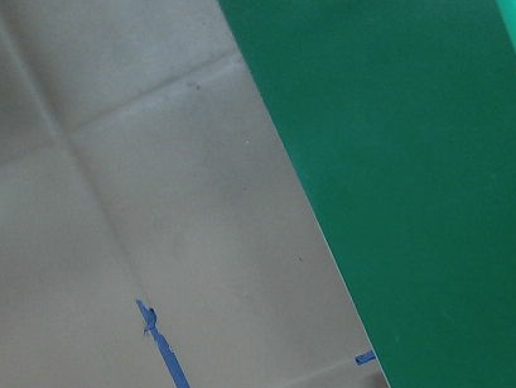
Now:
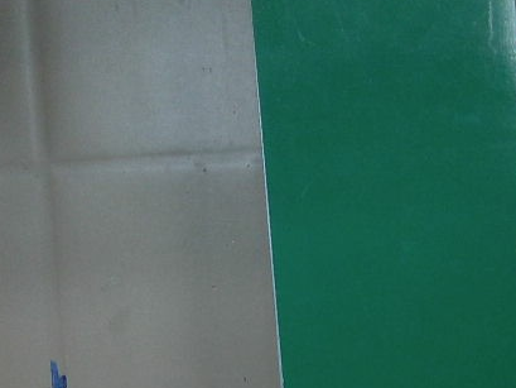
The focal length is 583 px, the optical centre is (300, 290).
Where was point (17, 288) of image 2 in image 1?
[85, 250]
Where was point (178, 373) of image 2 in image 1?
[242, 273]
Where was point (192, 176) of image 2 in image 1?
[189, 97]
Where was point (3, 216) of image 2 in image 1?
[49, 194]
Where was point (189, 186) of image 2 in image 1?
[191, 107]
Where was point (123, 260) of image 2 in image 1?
[160, 194]
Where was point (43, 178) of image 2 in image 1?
[68, 148]
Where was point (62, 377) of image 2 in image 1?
[150, 309]
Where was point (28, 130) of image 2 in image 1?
[39, 112]
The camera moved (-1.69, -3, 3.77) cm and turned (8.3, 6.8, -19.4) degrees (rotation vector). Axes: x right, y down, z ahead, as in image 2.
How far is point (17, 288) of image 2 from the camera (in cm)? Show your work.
Match in image 1: (85, 250)
Lens distortion: small
Corrected for the turn = (85, 250) rotated by (-8.3, -6.8, 19.4) degrees = (19, 249)
Shift in y = 249 - 288 = -39 px
Pixels from centre = 249 - 290 = -41 px
Depth = (focal length * move down - pixels from centre * move ahead) / shift = (583 * (-3) - (-41) * 3.77) / (-39) = (-1749 - (-154.57)) / (-39) = -1594.43 / (-39) = 40.9 cm
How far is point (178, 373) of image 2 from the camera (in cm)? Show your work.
Match in image 1: (242, 273)
Lens distortion: small
Corrected for the turn = (242, 273) rotated by (-8.3, -6.8, 19.4) degrees = (167, 326)
Shift in y = 326 - 373 = -47 px
Pixels from centre = 326 - 290 = 36 px
Depth = (focal length * move down - pixels from centre * move ahead) / shift = (583 * (-3) - 36 * 3.77) / (-47) = (-1749 - 135.72) / (-47) = -1884.72 / (-47) = 40.1 cm
